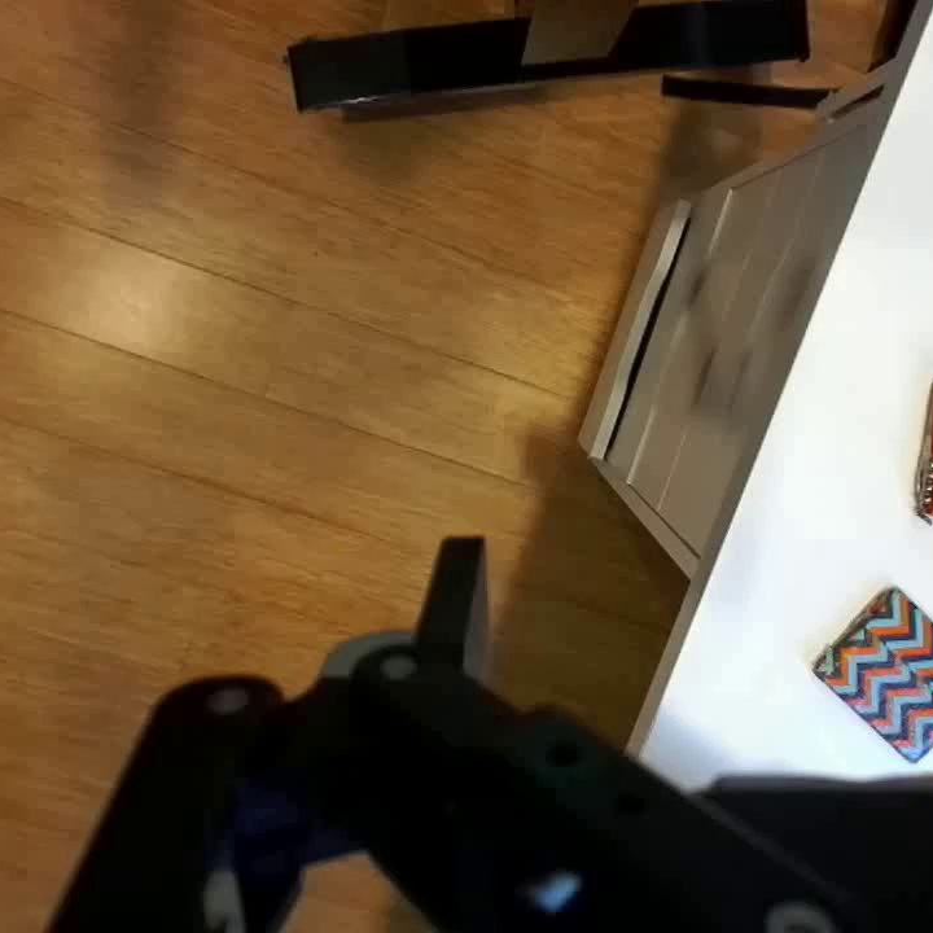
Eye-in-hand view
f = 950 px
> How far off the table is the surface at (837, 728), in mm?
~0 millimeters
